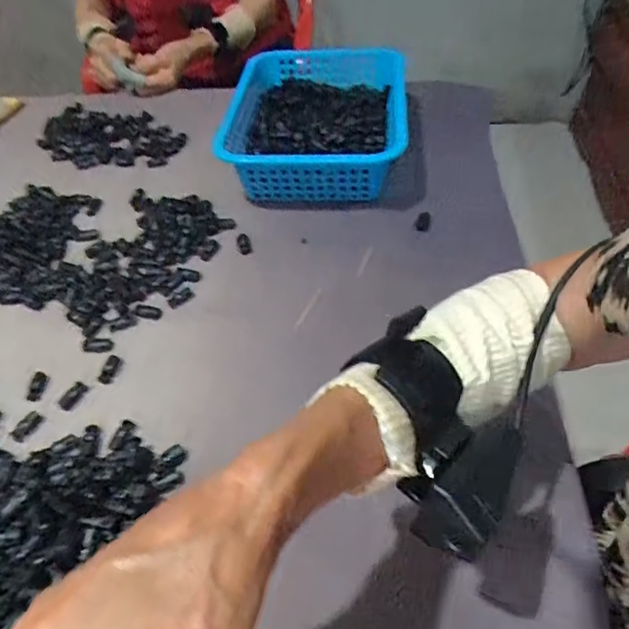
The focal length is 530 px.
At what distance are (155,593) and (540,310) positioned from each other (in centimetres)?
22.7

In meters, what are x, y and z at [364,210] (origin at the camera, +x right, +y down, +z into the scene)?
(0.060, -0.125, 0.631)

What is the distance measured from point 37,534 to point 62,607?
0.833ft

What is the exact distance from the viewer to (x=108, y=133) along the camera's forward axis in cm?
80.4

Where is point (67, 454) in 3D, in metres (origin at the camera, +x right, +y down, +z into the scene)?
(-0.198, 0.112, 0.423)

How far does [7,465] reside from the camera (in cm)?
42.2

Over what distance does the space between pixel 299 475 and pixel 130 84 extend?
87.7 cm

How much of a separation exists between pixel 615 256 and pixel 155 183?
0.589 metres

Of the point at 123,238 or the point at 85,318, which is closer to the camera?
the point at 85,318

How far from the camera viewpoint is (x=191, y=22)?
0.886 meters

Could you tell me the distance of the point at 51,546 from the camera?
35.6cm

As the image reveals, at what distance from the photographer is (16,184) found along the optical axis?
2.392ft

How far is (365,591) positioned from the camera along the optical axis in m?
0.351

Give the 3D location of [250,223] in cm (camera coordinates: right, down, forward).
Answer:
(-7.4, -10.6, 61.8)

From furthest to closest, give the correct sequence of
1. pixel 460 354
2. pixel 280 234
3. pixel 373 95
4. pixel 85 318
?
pixel 373 95, pixel 280 234, pixel 85 318, pixel 460 354

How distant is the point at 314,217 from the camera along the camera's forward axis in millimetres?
626

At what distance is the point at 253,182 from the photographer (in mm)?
622

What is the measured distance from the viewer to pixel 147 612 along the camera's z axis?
0.483ft

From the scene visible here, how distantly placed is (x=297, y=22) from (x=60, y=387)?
988mm

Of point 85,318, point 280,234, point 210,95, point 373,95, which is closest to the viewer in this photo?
point 85,318

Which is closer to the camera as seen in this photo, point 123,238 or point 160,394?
point 160,394

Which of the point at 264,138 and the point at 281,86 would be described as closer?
the point at 264,138
